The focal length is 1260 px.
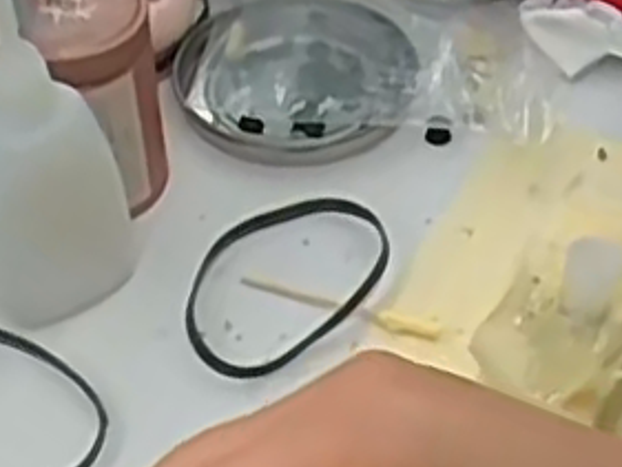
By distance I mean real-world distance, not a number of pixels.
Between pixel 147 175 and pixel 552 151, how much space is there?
12.4 cm

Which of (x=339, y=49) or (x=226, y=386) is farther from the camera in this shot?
(x=339, y=49)

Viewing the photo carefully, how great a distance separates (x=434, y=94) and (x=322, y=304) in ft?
0.278

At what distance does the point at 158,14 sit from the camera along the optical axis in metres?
0.424

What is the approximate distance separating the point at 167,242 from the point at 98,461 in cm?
7.9

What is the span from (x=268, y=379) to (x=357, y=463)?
0.504ft

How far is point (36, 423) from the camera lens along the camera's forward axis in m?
0.326

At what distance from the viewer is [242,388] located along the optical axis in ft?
1.100

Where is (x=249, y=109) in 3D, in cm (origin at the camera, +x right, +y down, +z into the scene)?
(-2.0, -4.0, 41.3)

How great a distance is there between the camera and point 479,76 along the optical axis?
1.349ft

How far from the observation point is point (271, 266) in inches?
14.43

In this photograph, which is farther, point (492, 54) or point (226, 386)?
point (492, 54)

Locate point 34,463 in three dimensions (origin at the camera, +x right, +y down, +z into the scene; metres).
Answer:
(-0.070, 0.058, 0.318)

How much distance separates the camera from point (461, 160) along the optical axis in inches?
15.21

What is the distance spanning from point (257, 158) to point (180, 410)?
0.329 ft

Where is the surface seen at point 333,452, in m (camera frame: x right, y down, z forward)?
(0.003, 0.032, 0.186)

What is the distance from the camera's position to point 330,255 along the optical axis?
0.370 meters

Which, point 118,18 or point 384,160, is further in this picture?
point 384,160

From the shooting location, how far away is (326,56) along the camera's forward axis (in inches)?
16.97

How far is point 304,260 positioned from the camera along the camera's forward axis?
368 millimetres

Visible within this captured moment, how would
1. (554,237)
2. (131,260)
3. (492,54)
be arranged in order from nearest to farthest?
(554,237)
(131,260)
(492,54)

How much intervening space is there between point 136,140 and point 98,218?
0.032 metres

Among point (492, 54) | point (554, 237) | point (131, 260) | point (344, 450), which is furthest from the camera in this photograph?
point (492, 54)
